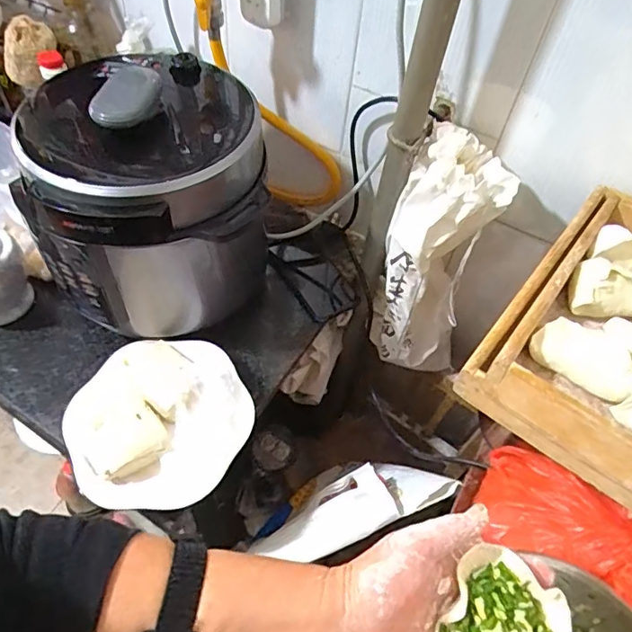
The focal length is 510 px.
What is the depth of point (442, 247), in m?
0.635
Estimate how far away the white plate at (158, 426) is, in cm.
57.5
